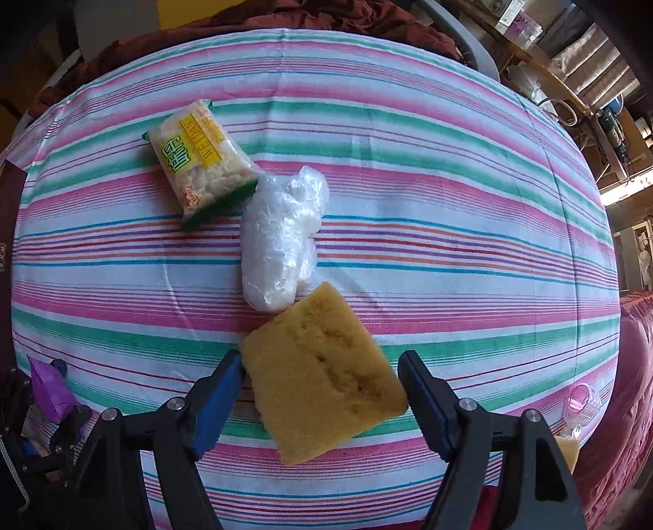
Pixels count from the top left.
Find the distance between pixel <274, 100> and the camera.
15.6 centimeters
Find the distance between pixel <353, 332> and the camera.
10.1 centimeters
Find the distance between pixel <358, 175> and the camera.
15.3 centimeters
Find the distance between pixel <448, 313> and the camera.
14.5 centimeters
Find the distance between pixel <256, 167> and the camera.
13.2 centimeters
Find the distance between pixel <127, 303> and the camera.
12.6 centimeters
